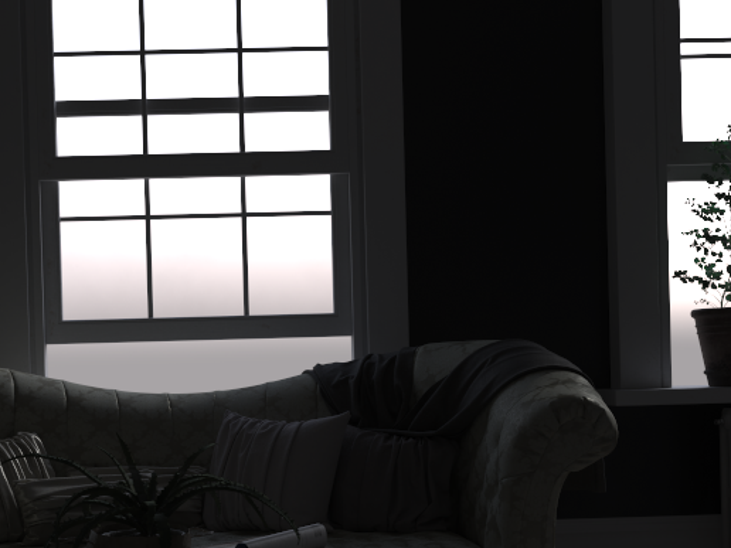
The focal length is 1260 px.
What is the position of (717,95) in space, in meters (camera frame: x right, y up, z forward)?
(1.55, 0.78, 5.88)

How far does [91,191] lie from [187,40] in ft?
2.59

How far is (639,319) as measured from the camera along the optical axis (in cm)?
571

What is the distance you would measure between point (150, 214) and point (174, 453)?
4.04 feet

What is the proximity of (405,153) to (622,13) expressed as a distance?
3.66 ft

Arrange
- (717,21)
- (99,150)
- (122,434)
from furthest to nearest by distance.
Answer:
(717,21) > (99,150) > (122,434)

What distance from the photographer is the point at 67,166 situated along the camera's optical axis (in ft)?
17.9

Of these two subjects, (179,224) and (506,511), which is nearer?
(506,511)

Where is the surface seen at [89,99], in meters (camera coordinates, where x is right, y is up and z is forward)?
(-1.21, 0.77, 5.51)

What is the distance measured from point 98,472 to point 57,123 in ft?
5.46

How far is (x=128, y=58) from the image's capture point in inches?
218

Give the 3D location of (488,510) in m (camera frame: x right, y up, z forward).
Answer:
(0.41, -0.80, 4.25)

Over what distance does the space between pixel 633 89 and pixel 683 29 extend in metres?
0.38

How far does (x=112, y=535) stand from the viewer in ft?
7.86

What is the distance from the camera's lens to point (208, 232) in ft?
18.4

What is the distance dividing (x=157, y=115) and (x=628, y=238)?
2.14 meters

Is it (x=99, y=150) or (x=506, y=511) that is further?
(x=99, y=150)

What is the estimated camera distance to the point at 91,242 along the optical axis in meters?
5.52

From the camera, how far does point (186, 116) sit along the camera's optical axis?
18.2ft

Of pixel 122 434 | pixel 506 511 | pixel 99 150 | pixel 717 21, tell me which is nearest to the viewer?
pixel 506 511

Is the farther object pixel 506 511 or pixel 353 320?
pixel 353 320

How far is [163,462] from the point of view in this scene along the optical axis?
4816 mm

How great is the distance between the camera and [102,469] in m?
4.69
